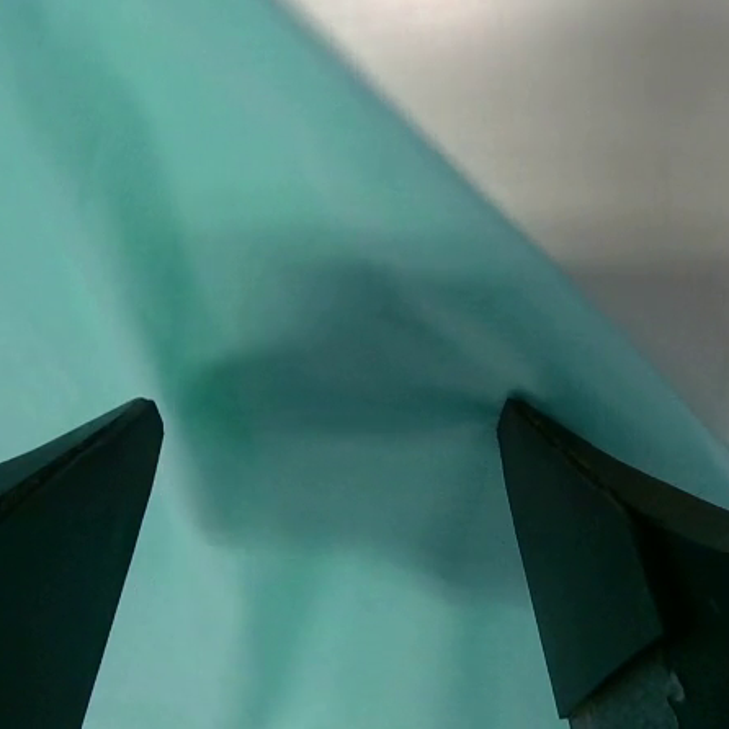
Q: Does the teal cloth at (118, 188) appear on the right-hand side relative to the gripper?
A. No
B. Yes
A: A.
